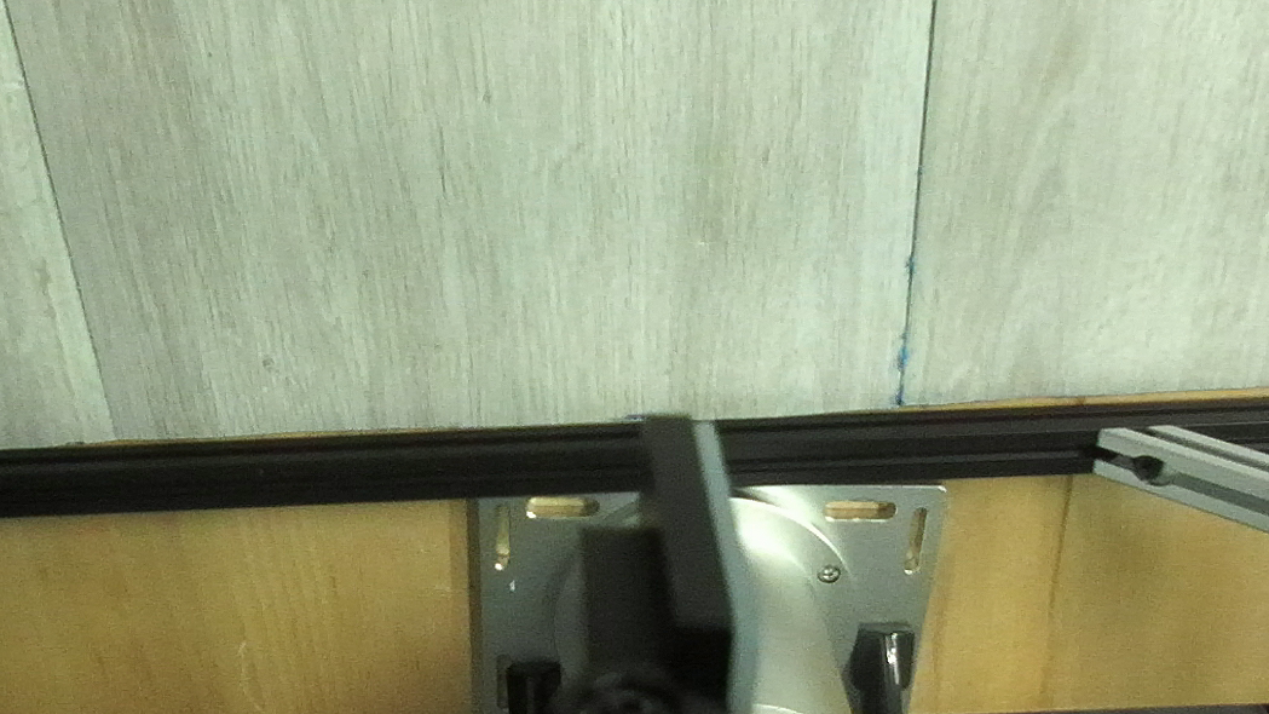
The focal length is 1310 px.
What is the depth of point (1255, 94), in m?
0.444
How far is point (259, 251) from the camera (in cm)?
47.7
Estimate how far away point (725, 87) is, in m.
0.445
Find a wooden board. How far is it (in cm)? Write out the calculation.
Pixel: (474, 74)
Edge pixels: (44, 130), (918, 130)
Apparent size = 918 - 44 = 874 px
Actual size ≈ 30.4 cm
Depth = focal length · actual size / apparent size = 1310 · 30.4 / 874 = 45.6 cm
